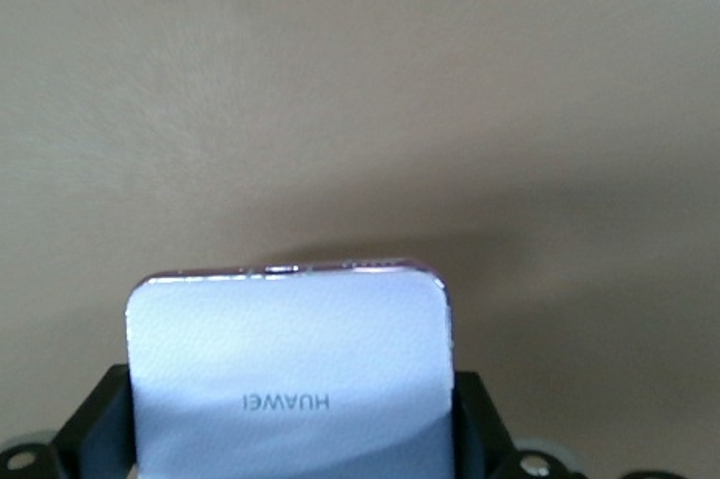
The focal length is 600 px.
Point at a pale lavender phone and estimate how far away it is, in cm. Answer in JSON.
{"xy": [294, 387], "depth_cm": 14.0}
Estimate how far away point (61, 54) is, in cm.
21.4
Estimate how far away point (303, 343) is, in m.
0.139
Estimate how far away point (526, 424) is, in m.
0.219
